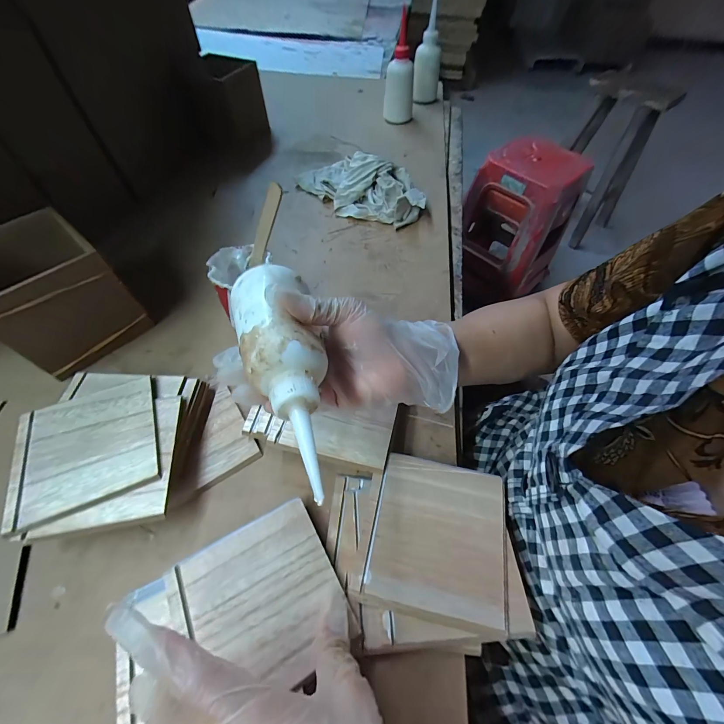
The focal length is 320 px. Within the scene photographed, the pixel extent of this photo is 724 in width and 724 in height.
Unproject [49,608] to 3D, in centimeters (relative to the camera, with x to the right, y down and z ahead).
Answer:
(-23.6, 18.6, 24.4)

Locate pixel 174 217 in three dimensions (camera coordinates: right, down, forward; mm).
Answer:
(-304, -234, 524)

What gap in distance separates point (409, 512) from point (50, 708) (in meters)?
0.270

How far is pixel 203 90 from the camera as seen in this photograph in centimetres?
52.0

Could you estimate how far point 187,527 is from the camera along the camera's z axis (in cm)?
27.5

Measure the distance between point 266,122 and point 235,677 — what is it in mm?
765

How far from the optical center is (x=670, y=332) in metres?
0.181

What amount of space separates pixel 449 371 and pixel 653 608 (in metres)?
0.161

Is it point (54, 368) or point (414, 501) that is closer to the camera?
point (414, 501)

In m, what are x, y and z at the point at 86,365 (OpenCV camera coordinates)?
(-0.304, 0.004, 0.357)

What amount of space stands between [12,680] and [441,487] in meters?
0.329

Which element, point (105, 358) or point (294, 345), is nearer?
point (294, 345)

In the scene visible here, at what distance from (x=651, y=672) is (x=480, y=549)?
0.108 meters

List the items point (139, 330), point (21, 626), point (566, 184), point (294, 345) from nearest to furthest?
1. point (294, 345)
2. point (21, 626)
3. point (139, 330)
4. point (566, 184)

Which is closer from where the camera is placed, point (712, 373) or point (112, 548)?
point (712, 373)

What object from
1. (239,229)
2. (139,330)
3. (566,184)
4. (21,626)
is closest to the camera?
(21,626)

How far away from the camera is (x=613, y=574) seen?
163 millimetres

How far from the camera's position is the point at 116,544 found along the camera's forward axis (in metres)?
0.268

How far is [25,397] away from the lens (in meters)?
0.337

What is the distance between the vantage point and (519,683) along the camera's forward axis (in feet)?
0.857

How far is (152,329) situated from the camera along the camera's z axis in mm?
395

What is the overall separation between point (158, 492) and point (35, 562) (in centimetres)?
11.4

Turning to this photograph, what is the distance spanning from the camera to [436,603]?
0.228 meters
